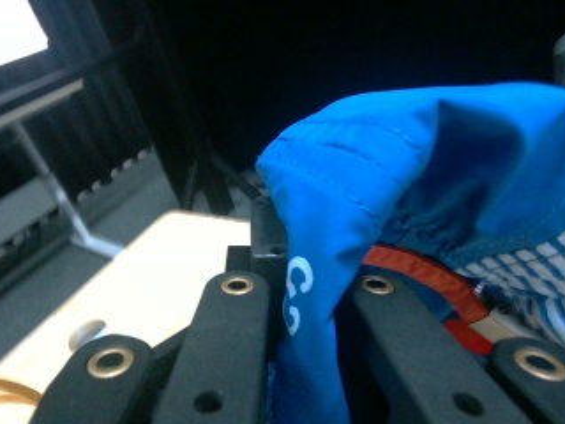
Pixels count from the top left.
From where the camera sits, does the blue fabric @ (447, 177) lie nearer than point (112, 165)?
Yep.
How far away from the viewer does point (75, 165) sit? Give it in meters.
2.142 m.
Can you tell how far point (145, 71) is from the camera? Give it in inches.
52.9 in.
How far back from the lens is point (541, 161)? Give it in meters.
0.093 m.
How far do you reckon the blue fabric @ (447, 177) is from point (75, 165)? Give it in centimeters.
241.4 cm.
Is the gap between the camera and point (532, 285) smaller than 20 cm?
Yep.
